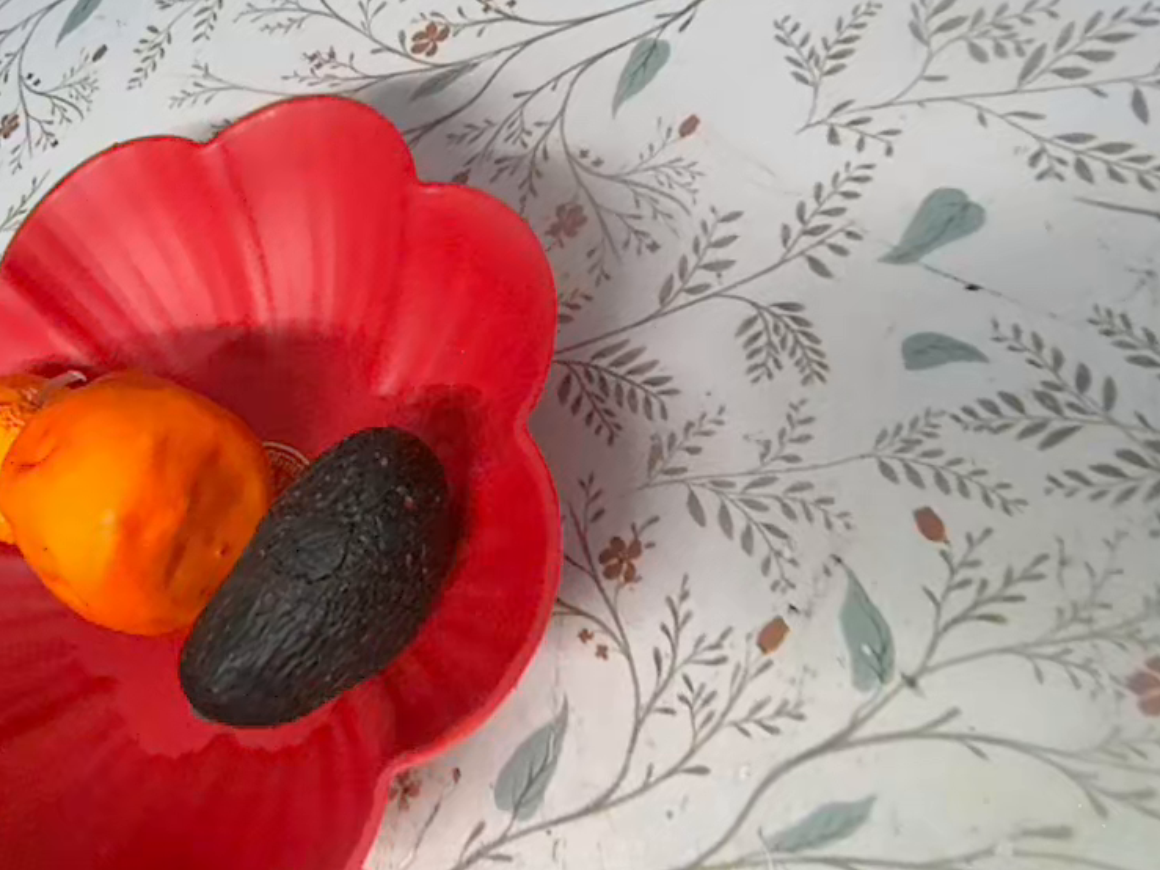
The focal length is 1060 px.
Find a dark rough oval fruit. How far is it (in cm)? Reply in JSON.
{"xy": [328, 594], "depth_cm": 28.1}
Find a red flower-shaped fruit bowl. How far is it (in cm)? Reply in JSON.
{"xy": [255, 266], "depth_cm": 37.1}
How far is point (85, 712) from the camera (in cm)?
33.5
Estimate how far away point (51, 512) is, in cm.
29.3
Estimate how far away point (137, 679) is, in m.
0.340
